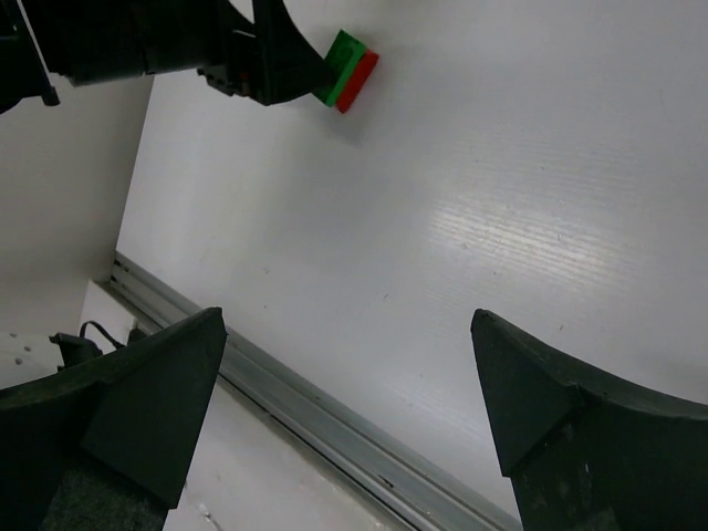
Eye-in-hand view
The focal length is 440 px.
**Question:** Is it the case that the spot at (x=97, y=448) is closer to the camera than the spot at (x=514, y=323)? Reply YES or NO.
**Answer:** YES

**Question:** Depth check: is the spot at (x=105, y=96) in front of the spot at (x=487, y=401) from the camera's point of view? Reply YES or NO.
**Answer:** NO

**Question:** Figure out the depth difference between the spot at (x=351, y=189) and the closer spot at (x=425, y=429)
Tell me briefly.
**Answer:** Estimated 7.1 centimeters.

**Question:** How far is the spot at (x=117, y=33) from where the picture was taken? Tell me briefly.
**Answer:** 28.9 centimeters.

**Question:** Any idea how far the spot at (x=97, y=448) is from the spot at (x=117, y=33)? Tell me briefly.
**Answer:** 30.4 centimeters

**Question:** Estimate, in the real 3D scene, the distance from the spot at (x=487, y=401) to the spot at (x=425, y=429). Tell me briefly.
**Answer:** ~23.3 centimeters

